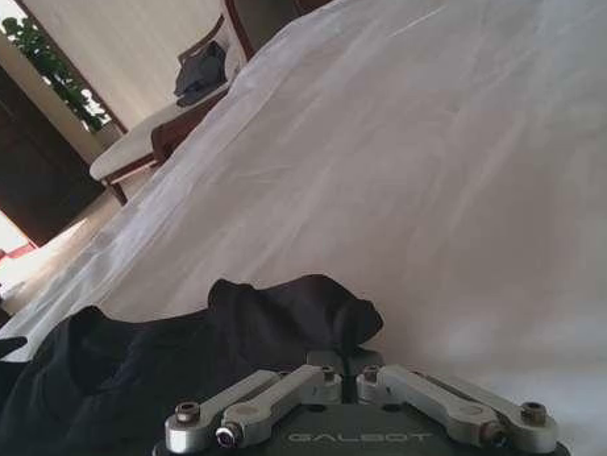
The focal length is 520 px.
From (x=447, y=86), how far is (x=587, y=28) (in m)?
0.113

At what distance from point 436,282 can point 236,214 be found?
263mm

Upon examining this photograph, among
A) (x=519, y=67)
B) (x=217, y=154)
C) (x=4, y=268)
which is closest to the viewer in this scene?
(x=519, y=67)

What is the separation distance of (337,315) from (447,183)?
0.126m

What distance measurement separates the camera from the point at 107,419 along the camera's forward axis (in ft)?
0.969

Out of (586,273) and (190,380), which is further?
(190,380)

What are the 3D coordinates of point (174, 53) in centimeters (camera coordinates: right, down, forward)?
(-93.7, -127.0, 379.7)

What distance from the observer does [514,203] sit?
0.867ft

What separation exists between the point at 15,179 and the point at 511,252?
499.3 centimetres

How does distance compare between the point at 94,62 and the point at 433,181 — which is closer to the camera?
the point at 433,181

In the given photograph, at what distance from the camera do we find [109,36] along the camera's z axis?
3.883m

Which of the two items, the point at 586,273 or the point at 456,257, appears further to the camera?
the point at 456,257

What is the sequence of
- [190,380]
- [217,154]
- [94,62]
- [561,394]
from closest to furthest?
1. [561,394]
2. [190,380]
3. [217,154]
4. [94,62]

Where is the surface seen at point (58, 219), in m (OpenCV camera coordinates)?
(-2.207, -0.075, 4.688)

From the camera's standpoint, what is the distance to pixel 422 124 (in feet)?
1.326

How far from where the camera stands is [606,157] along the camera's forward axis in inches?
9.88

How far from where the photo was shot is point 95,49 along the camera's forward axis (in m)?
4.008

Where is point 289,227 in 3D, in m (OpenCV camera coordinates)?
(-0.011, 0.000, 0.396)

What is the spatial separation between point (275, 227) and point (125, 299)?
155 mm

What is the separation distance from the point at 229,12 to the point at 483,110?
250.2cm

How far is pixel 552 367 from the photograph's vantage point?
18.8 cm

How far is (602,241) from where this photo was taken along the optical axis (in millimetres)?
215

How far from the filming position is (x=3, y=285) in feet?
13.509
